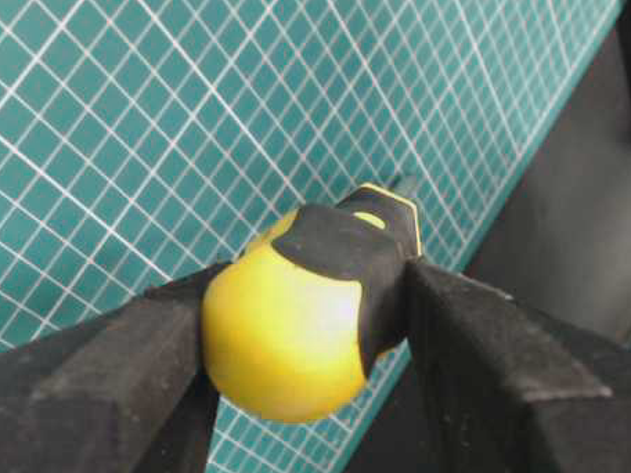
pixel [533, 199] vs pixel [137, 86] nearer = pixel [137, 86]
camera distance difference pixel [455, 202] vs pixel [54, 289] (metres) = 0.132
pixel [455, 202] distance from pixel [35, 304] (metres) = 0.189
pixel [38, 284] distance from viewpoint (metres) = 0.230
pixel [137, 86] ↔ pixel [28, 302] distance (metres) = 0.062
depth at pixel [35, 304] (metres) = 0.232
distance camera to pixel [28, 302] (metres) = 0.230
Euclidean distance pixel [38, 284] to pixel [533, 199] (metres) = 0.252
